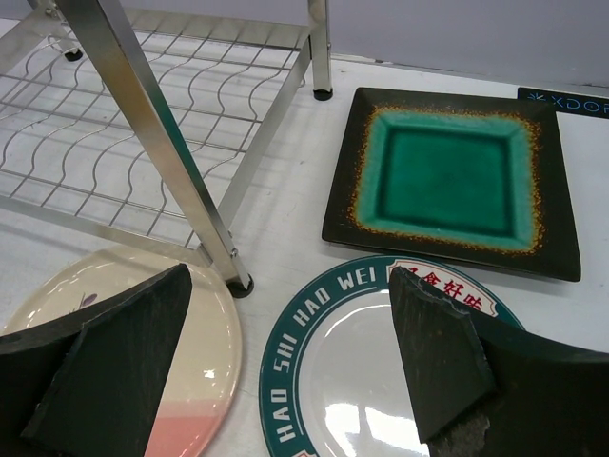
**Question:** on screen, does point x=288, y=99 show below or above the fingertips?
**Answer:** Above

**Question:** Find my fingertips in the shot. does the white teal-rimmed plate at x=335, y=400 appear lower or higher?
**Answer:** Lower

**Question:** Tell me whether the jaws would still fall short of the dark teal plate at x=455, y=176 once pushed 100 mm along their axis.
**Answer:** Yes

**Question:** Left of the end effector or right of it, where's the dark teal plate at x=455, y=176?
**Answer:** right

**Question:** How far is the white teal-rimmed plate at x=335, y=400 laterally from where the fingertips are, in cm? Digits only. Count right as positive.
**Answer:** 2.8

